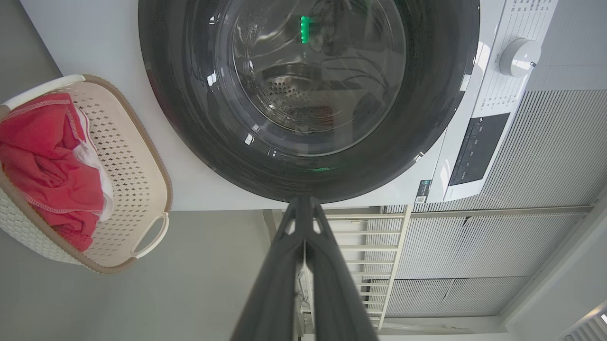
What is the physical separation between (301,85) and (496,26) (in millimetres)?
329

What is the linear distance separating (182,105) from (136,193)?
9.19 inches

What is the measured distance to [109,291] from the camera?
523mm

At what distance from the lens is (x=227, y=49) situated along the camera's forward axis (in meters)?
0.38

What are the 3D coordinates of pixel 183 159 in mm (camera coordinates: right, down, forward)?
(-239, -51, 457)

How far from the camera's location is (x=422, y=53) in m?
0.34

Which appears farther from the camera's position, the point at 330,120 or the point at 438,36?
the point at 330,120

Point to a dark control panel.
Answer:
[477, 149]

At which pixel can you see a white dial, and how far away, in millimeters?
[519, 57], 340 millimeters

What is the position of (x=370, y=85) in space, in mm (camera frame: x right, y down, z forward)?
(118, -177, 408)

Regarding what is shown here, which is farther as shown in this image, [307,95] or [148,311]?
[148,311]

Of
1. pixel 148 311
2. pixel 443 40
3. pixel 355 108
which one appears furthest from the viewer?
pixel 148 311

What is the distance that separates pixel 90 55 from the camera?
1.185ft

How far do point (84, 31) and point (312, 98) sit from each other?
38.8cm

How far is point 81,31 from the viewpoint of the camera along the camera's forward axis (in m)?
0.34

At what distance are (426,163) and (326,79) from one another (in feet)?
0.84

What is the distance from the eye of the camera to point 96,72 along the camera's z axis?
1.228 ft

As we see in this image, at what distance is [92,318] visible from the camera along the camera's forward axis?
47.7 centimetres

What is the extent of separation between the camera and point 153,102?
0.40 meters
